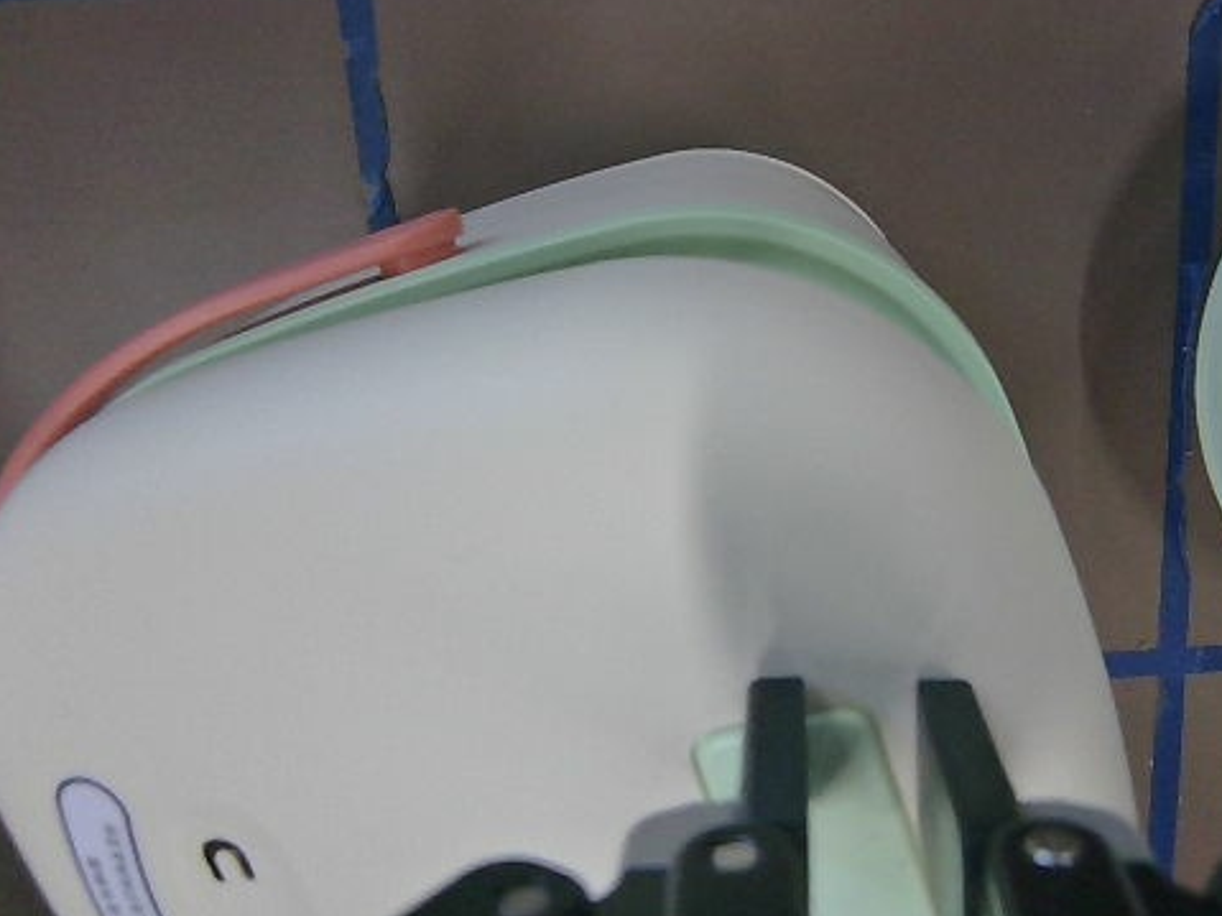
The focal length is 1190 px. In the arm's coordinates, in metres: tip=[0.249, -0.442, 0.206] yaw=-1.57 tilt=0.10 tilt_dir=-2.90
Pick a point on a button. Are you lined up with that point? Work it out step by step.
Button: at (845, 810)
Spot straight below the gripper: (847, 679)
Offset right in the picture ≈ -0.005 m
Offset up in the picture ≈ 0.015 m, ignoring height (the point only appears below the landing spot because of the viewpoint)
Picture right, in the arm's axes = (cos(yaw), sin(yaw)) = (cos(-1.57), sin(-1.57)) = (0.001, -1.000)
Picture up, in the arm's axes = (-sin(yaw), cos(yaw)) = (1.000, 0.001)
Move = offset right * picture right + offset up * picture up = -0.005 * (0.001, -1.000) + 0.015 * (1.000, 0.001) = (0.015, 0.005) m
Goal = tip + move = (0.249, -0.442) + (0.015, 0.005) = (0.264, -0.437) m
Length of the move = sqrt(0.015^2 + 0.005^2) = 0.016 m
Lined up (within 0.02 m)? 0.016 < 0.02, so yes
